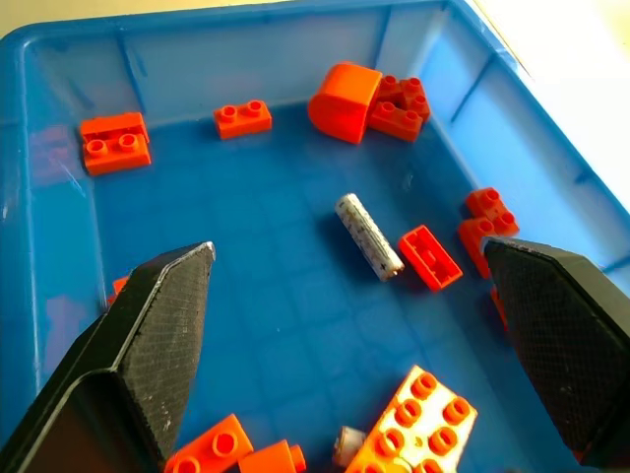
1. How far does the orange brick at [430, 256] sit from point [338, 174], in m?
0.066 metres
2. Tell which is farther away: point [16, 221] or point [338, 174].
point [338, 174]
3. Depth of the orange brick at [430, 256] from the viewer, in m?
0.183 metres
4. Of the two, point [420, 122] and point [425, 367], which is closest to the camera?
point [425, 367]
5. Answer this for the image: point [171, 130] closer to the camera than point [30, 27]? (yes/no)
no
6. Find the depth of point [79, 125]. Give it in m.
0.193 metres
